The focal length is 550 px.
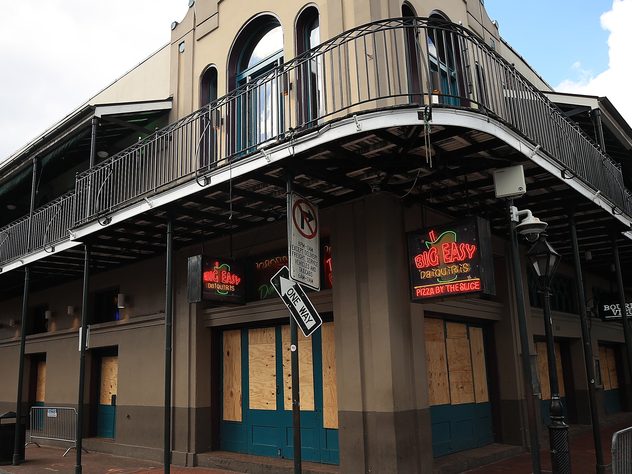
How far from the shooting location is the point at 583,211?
36.3 feet

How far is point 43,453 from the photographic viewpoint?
13057mm

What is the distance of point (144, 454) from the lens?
11.9 m

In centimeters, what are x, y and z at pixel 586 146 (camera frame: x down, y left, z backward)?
(-173, -512, -1168)

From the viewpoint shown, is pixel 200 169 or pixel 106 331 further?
pixel 106 331

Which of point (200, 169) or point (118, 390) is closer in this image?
point (200, 169)

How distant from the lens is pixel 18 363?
1673 cm

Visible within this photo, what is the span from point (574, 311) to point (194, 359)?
37.7 ft

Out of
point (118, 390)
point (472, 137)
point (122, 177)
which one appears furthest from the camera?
point (118, 390)

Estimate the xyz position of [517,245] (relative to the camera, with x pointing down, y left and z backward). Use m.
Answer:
(0.14, -2.90, -8.69)

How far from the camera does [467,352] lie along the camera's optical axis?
38.4ft

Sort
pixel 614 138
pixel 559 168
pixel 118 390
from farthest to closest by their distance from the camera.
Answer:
pixel 614 138 → pixel 118 390 → pixel 559 168

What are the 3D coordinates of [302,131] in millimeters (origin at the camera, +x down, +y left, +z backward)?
(-1402, 212, -7468)

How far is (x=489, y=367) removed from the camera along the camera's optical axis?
40.4 feet

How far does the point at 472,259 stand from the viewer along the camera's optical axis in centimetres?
788

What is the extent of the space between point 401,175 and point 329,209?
1575mm

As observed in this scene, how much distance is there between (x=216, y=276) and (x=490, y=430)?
6659 millimetres

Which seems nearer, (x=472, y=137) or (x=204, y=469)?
(x=472, y=137)

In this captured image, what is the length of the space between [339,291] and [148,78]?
876 centimetres

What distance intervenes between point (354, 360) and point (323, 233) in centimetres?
244

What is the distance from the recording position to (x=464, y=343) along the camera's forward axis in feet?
38.2

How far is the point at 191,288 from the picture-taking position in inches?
384

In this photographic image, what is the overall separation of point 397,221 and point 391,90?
2134 mm
